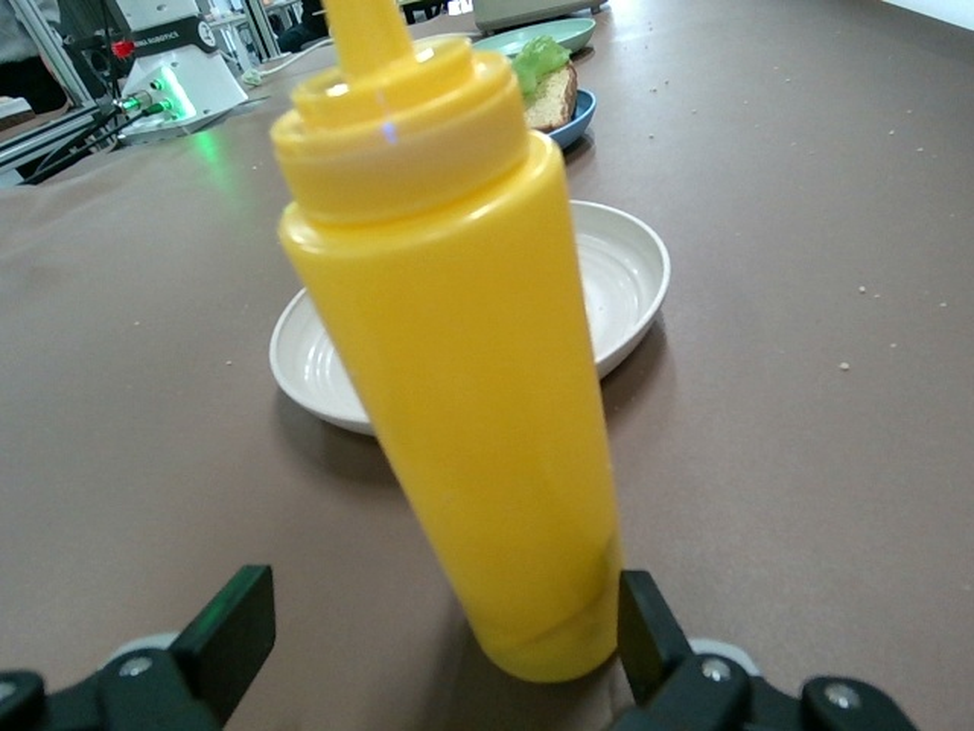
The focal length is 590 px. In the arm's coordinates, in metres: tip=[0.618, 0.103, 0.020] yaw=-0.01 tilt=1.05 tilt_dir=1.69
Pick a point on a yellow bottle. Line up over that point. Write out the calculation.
Yellow bottle: at (428, 236)
Where the gripper would land: (472, 626)
Offset right in the picture ≈ 0.028 m, ignoring height (the point only appears left of the landing spot because of the viewpoint)
Offset up in the picture ≈ -0.022 m, ignoring height (the point only appears above the landing spot because of the viewpoint)
Picture right, in the arm's axes = (cos(yaw), sin(yaw)) = (cos(-0.01), sin(-0.01)) = (1.000, -0.010)
Picture up, in the arm's axes = (-sin(yaw), cos(yaw)) = (0.010, 1.000)
Move = offset right × picture right + offset up × picture up = 0.028 × (1.000, -0.010) + (-0.022) × (0.010, 1.000) = (0.028, -0.022) m
New position = tip + move = (0.618, 0.103) + (0.028, -0.022) = (0.646, 0.081) m
Length of the move = √(0.028² + (-0.022)²) = 0.036 m
Lined up before the move (within 0.02 m)? 0.036 ≥ 0.02, so no
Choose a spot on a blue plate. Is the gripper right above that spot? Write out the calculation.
Blue plate: at (572, 130)
Where the gripper would land: (472, 626)
Offset right in the picture ≈ 0.084 m
Offset up in the picture ≈ 0.395 m
Picture right, in the arm's axes = (cos(yaw), sin(yaw)) = (cos(-0.01), sin(-0.01)) = (1.000, -0.010)
Picture up, in the arm's axes = (-sin(yaw), cos(yaw)) = (0.010, 1.000)
Move = offset right × picture right + offset up × picture up = 0.084 × (1.000, -0.010) + 0.395 × (0.010, 1.000) = (0.088, 0.394) m
New position = tip + move = (0.618, 0.103) + (0.088, 0.394) = (0.706, 0.497) m
Length of the move = √(0.088² + 0.394²) = 0.404 m
Lined up (within 0.02 m)? 0.404 ≥ 0.02, so no
